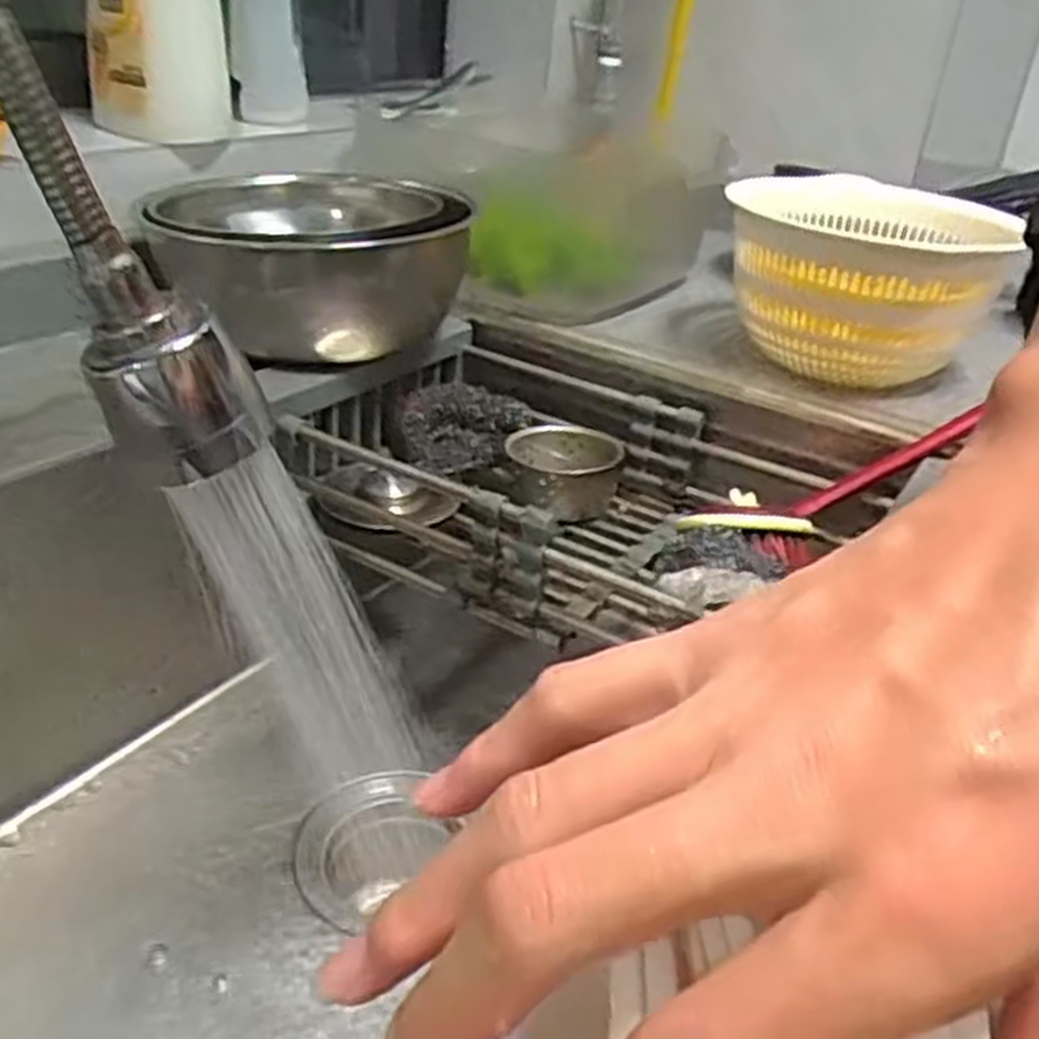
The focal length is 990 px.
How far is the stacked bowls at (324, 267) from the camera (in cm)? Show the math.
Edge pixels: (143, 233), (469, 233)
Real size ~ 20.7 cm
Apparent size = 469 - 143 = 326 px
Depth = focal length * real size / apparent size = 990 * 20.7 / 326 = 62.9 cm
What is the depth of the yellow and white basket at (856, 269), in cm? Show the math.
Edge pixels: (733, 250), (1027, 250)
Real size ~ 19.6 cm
Apparent size = 1027 - 733 = 294 px
Depth = focal length * real size / apparent size = 990 * 19.6 / 294 = 66.0 cm
